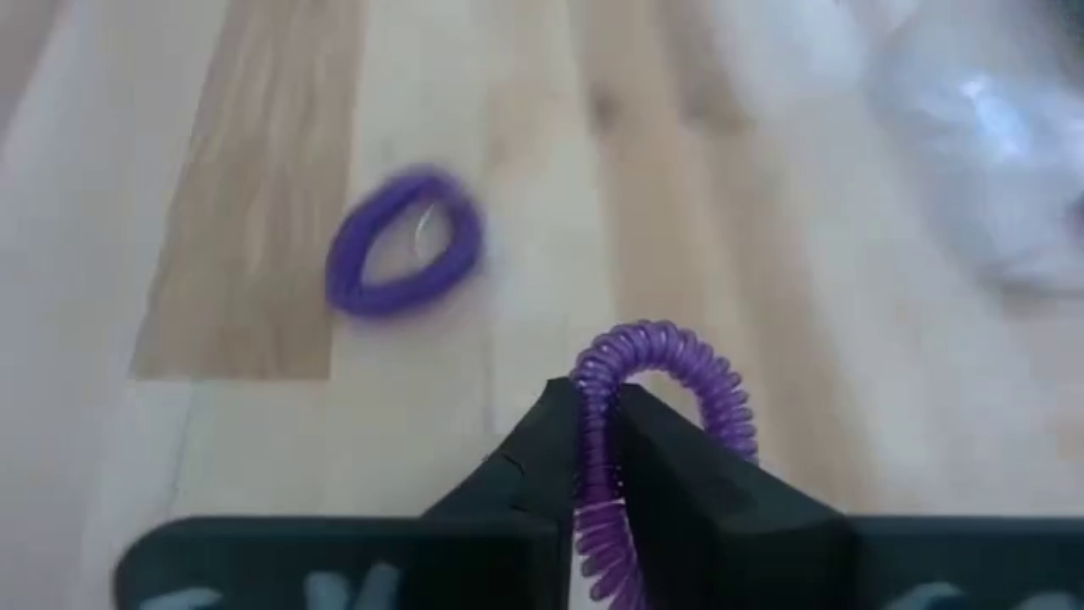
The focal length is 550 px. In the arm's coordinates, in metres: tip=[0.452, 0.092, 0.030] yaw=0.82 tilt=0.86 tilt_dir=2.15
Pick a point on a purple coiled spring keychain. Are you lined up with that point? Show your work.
Purple coiled spring keychain: pixel (646, 346)
Going straight down, the gripper lands at: (542, 448)
Gap right in the image: about 0.008 m
Gap up in the image: about 0.010 m
Image right, in the arm's axes = (cos(yaw), sin(yaw)) = (cos(0.82), sin(0.82)) = (0.682, 0.731)
Image up, in the arm's axes = (-sin(yaw), cos(yaw)) = (-0.731, 0.682)
Move = gap right * image right + gap up * image up = 0.008 * (0.682, 0.731) + 0.010 * (-0.731, 0.682) = (-0.002, 0.013) m
Goal = tip + move = (0.452, 0.092) + (-0.002, 0.013) = (0.450, 0.105) m
Distance to move = sqrt((-0.002)^2 + 0.013^2) = 0.013 m
Lined up (within 0.02 m)? 0.013 < 0.02, so yes
